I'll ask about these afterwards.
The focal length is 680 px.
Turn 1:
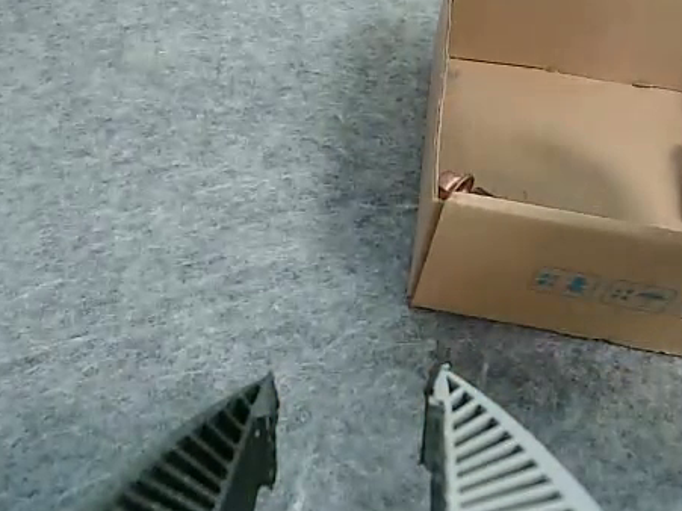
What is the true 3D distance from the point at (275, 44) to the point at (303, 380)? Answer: 17.8 cm
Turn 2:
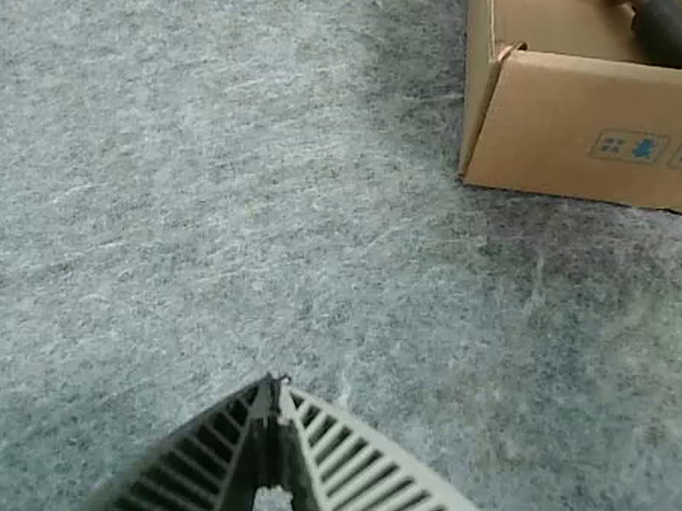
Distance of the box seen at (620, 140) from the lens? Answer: 19.7 cm
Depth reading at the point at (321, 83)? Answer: 24.7 cm
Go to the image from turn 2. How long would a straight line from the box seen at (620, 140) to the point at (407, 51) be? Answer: 9.2 cm
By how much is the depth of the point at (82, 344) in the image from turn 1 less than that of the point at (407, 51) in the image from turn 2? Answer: 4.5 cm
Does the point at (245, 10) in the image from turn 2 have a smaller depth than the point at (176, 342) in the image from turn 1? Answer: no
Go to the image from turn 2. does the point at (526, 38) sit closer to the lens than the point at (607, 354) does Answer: no
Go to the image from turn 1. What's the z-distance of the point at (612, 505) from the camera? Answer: 19.3 cm
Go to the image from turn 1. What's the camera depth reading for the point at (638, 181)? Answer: 27.4 cm
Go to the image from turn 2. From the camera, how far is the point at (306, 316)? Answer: 19.6 cm
